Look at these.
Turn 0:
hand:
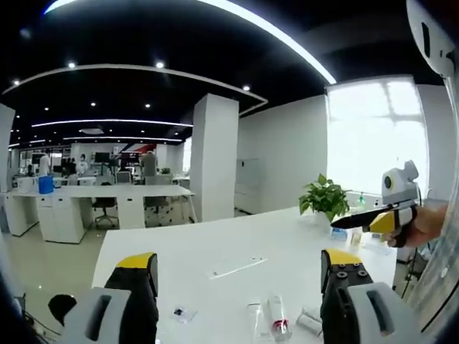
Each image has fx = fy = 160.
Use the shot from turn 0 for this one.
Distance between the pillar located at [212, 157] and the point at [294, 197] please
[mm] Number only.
1593
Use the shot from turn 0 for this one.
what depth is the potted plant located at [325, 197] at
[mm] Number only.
928
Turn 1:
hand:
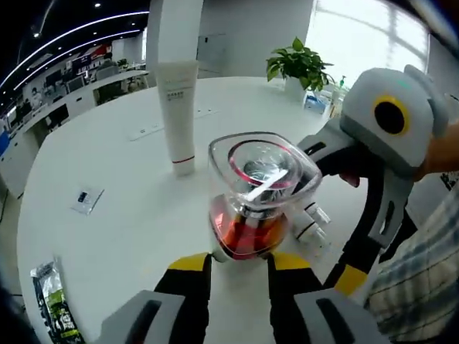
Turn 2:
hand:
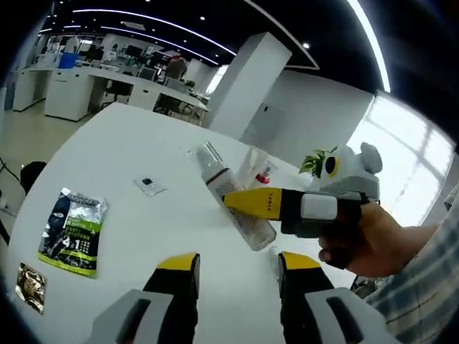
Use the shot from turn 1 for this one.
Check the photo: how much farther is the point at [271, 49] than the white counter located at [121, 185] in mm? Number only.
1678
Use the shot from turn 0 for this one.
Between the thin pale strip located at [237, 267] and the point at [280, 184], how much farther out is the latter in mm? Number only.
2396
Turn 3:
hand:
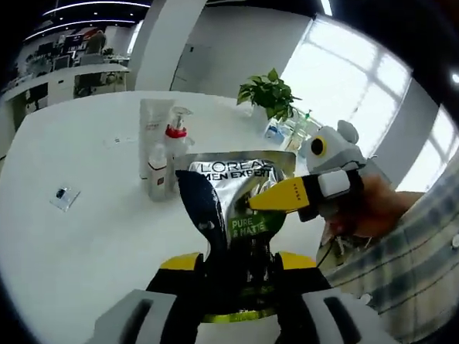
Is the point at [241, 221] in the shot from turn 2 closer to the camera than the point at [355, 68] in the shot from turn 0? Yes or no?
Yes.
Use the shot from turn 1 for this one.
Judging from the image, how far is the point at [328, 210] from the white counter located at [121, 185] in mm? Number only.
374
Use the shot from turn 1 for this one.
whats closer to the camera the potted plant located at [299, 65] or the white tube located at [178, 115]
white tube
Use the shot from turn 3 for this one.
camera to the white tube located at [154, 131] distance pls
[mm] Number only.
240
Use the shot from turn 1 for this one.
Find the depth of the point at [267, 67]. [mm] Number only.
870
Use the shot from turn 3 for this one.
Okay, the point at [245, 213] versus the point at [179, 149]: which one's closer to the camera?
point at [245, 213]
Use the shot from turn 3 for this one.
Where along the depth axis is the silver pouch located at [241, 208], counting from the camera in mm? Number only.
121
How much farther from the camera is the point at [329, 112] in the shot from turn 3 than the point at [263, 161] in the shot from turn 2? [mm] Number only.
1467
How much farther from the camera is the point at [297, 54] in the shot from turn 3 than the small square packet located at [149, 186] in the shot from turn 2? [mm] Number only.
1430
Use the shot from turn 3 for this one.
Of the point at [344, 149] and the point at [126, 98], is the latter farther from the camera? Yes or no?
Yes.
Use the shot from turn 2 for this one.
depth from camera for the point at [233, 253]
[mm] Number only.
309
